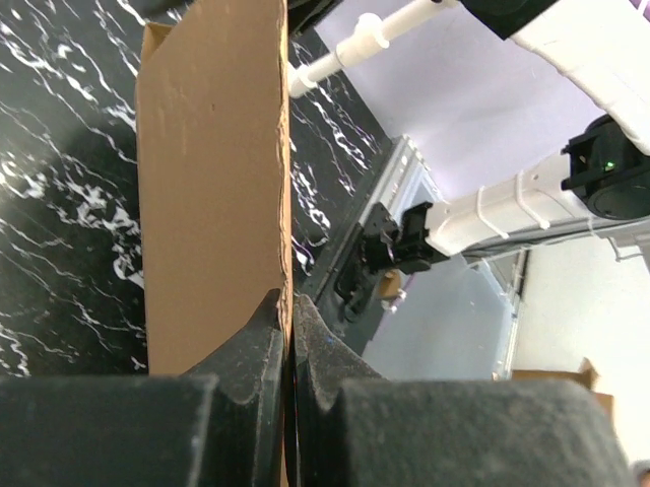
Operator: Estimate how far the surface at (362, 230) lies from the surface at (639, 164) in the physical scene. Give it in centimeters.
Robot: Roughly 39.2 centimeters in a straight line.
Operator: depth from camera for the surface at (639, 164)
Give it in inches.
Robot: I'd estimate 16.0 inches.
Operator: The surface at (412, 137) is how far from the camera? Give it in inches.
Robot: The camera is 35.0 inches from the surface at (412, 137).
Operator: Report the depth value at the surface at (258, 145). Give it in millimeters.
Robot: Looks like 154 millimeters.
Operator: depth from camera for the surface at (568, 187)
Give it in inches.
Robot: About 18.1 inches.
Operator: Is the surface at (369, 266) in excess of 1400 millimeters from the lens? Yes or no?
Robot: No
